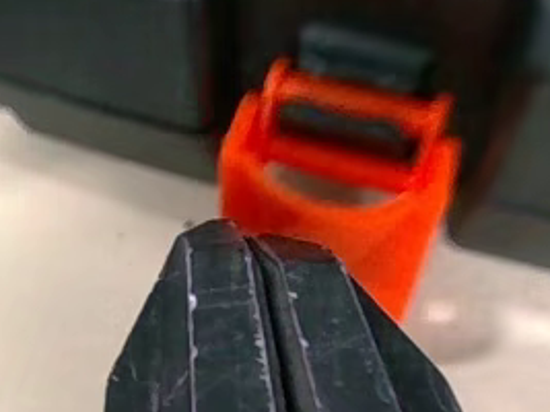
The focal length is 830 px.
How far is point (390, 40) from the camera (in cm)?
9.2
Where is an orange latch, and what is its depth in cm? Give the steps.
Pixel: (336, 176)
Edge pixels: (225, 132), (443, 218)
Size in the image = sqrt((443 - 225)**2 + (218 - 132)**2) = 234 px
True size ~ 2.7 cm
Distance from the camera = focal length * true size / size in the image = 830 * 2.7 / 234 = 9.6 cm
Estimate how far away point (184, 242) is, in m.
0.086
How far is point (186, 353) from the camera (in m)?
0.068
